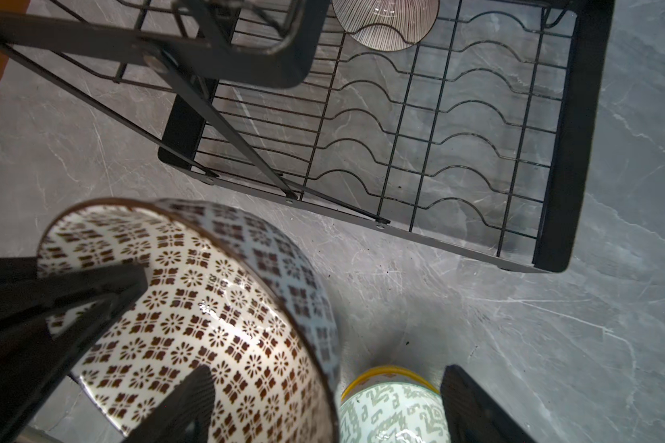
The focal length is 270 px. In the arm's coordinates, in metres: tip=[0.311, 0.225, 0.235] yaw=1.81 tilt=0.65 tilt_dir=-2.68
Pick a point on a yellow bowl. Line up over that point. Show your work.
Yellow bowl: at (386, 371)
Where the gripper would land: (328, 379)
Offset right in the picture ≈ 0.024 m
Offset up in the picture ≈ -0.047 m (measured in the arm's xy plane; from this camera angle, the point appears above the landing spot)
Picture right, in the arm's axes = (cos(yaw), sin(yaw)) = (cos(1.81), sin(1.81)) = (-0.237, 0.972)
Picture up, in the arm's axes = (-sin(yaw), cos(yaw)) = (-0.972, -0.237)
Move = offset right × picture right + offset up × picture up = 0.024 × (-0.237, 0.972) + (-0.047) × (-0.972, -0.237) = (0.040, 0.034) m
New position = tip + move = (0.311, 0.225) + (0.040, 0.034) = (0.351, 0.259) m
Length of the move = √(0.040² + 0.034²) = 0.052 m
Lined up to begin with (within 0.02 m)? 0.052 ≥ 0.02, so no
